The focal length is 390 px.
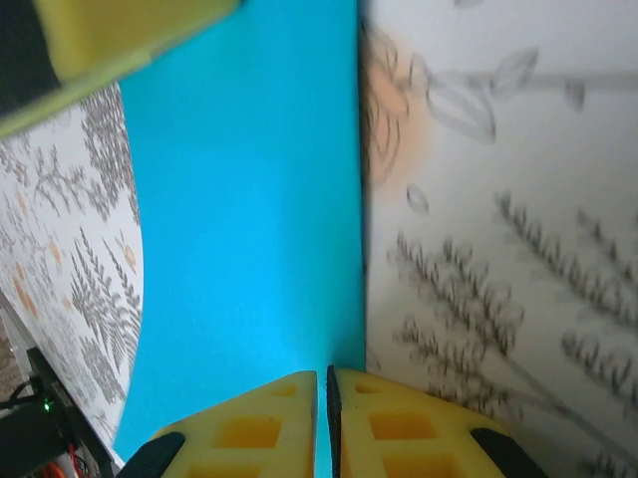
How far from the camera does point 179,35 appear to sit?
6.7 centimetres

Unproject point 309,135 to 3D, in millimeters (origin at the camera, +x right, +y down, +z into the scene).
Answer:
(-2, -20, 74)

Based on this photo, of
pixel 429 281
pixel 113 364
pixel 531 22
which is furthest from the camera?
pixel 113 364

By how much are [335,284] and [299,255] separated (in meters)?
0.011

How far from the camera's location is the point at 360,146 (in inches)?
2.73

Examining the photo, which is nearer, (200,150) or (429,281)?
(429,281)

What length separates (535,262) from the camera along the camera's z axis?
5.5cm

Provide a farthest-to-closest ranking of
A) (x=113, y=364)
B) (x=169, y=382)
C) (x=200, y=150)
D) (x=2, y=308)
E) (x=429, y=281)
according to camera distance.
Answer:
(x=2, y=308) > (x=113, y=364) > (x=169, y=382) > (x=200, y=150) > (x=429, y=281)

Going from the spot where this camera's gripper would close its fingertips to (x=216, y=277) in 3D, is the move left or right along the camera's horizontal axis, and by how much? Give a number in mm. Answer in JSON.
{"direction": "left", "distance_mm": 32}

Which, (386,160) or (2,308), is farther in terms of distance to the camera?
(2,308)

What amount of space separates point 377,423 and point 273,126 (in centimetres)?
6.1

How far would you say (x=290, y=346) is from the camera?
0.099 m

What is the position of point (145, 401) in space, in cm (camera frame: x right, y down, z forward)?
(-9.1, 8.4, 19.8)

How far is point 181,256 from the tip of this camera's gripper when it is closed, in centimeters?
6.4

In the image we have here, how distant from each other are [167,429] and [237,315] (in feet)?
0.162

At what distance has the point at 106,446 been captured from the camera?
0.337 metres

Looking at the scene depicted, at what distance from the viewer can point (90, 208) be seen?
0.582ft

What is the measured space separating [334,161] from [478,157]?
0.026 meters

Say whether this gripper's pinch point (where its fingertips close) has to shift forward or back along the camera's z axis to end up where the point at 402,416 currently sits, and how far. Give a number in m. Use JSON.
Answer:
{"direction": "back", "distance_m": 0.023}

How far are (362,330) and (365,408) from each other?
0.016 meters

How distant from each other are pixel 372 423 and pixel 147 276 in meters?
0.113

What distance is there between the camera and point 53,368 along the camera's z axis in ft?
1.341

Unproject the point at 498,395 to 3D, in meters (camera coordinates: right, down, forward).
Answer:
(0.030, 0.027, 0.066)

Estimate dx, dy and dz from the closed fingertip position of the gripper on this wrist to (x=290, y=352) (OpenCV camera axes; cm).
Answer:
(-0.9, -0.6, 0.7)

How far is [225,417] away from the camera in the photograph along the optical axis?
0.068m

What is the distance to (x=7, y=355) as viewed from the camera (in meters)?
0.638

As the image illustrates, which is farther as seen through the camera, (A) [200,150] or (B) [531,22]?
(A) [200,150]
